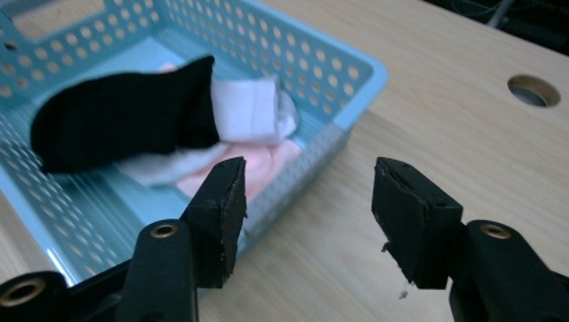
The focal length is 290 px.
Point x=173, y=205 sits 23.0 centimeters from the camera.
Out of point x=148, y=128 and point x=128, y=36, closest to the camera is point x=148, y=128.
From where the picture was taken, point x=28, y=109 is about 28.4 centimeters away.
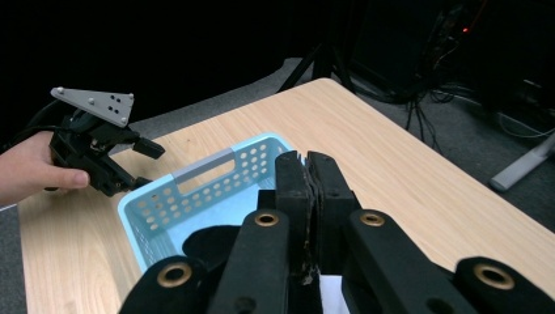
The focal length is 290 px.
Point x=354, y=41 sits 153.7 centimeters from the camera.
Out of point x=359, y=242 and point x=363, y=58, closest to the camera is point x=359, y=242.
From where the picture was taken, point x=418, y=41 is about 145.7 centimeters away.
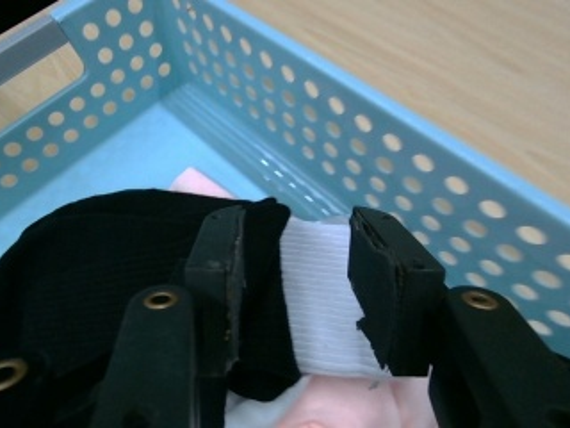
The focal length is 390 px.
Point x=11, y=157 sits 21.5 centimeters from the camera.
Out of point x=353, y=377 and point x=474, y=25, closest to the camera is point x=353, y=377.
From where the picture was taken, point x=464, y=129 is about 24.9 centimeters away.
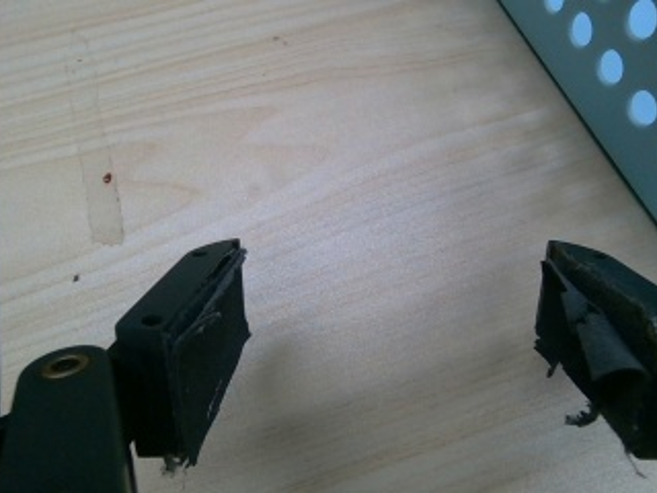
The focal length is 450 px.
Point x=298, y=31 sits 16.9 centimeters from the camera.
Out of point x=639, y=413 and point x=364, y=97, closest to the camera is point x=639, y=413.
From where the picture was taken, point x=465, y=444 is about 11.1 centimeters away.
